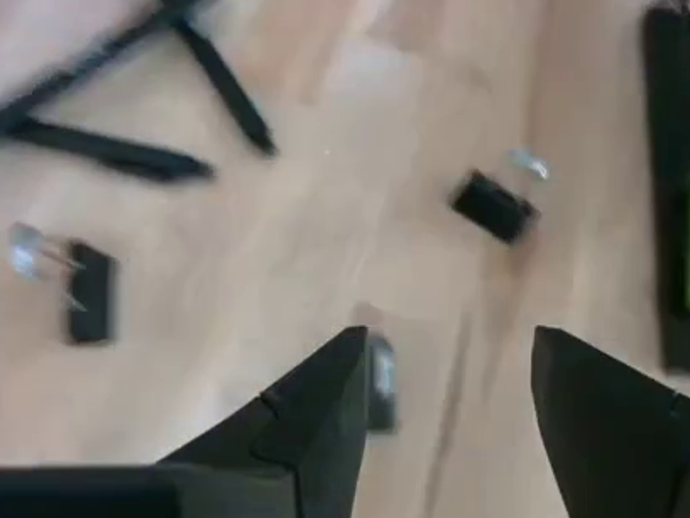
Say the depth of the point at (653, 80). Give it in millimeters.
263

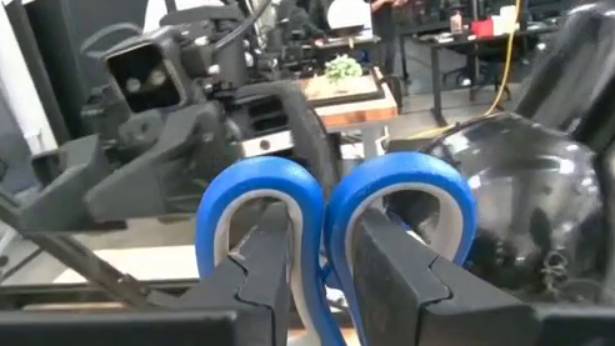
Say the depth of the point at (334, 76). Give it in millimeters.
1763

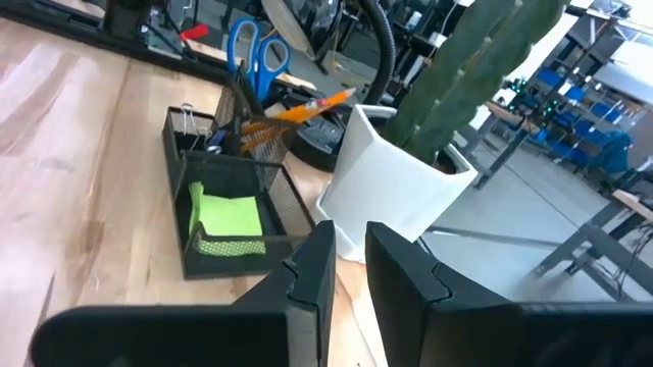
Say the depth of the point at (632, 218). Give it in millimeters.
2370

